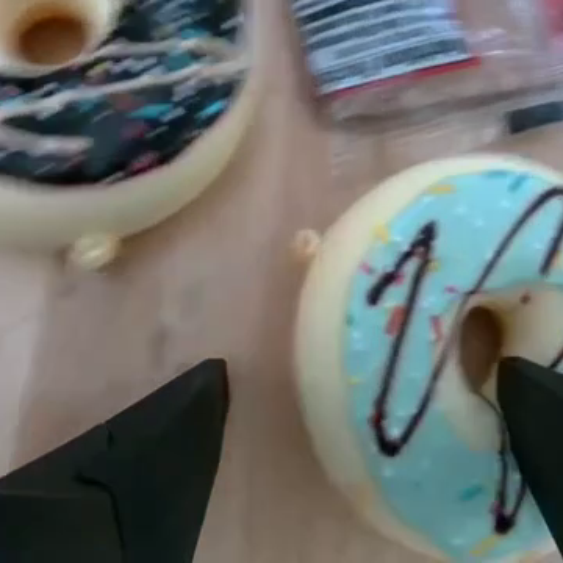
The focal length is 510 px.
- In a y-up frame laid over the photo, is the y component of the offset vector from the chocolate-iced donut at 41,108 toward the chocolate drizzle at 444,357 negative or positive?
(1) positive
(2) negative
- (2) negative
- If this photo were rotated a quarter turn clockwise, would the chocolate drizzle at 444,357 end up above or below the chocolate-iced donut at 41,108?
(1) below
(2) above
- (1) below
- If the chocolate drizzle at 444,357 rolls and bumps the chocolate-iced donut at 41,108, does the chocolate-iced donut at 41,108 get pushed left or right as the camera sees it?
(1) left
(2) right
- (1) left
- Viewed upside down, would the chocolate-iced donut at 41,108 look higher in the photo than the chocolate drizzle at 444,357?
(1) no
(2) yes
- (1) no
